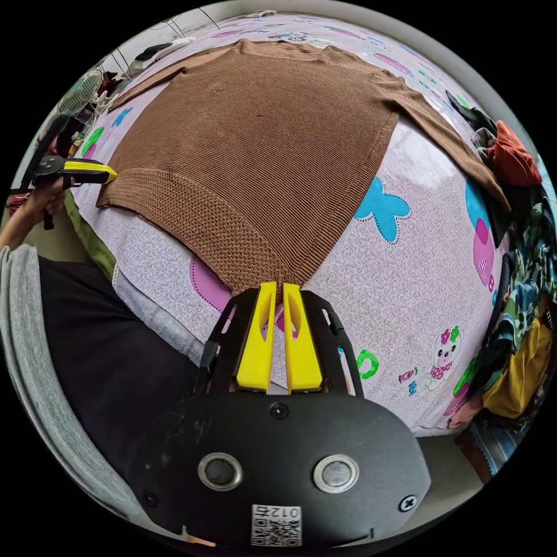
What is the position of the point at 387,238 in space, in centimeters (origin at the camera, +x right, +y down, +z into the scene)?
(12.8, -5.3, 16.3)

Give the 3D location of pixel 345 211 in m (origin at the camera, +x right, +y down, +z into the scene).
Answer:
(0.070, -0.076, 0.155)

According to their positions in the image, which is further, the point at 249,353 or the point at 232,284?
the point at 232,284

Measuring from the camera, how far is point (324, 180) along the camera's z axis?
160mm

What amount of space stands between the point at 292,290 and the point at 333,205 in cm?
11.3

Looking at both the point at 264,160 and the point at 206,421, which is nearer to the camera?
the point at 206,421

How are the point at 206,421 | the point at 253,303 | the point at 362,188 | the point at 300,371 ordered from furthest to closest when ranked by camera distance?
1. the point at 362,188
2. the point at 253,303
3. the point at 300,371
4. the point at 206,421

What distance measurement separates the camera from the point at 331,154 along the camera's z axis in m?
0.158

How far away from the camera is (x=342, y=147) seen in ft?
0.515

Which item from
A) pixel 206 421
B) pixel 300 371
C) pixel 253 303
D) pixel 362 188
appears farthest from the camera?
pixel 362 188

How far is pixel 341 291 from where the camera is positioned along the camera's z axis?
6.60 inches

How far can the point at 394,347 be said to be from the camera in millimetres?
166

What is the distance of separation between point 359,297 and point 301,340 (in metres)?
0.121

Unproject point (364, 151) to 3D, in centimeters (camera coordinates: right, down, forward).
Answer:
(11.2, -17.2, 15.4)

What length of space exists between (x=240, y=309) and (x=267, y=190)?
138 mm

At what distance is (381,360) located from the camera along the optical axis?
0.548 ft

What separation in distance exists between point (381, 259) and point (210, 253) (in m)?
0.189

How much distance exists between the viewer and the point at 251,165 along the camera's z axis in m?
0.164

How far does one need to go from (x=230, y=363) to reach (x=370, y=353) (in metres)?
0.175

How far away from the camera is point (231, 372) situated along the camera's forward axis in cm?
6.1

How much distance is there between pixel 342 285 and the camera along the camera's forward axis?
0.167 m

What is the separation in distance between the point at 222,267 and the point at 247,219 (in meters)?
0.058

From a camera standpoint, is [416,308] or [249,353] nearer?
[249,353]
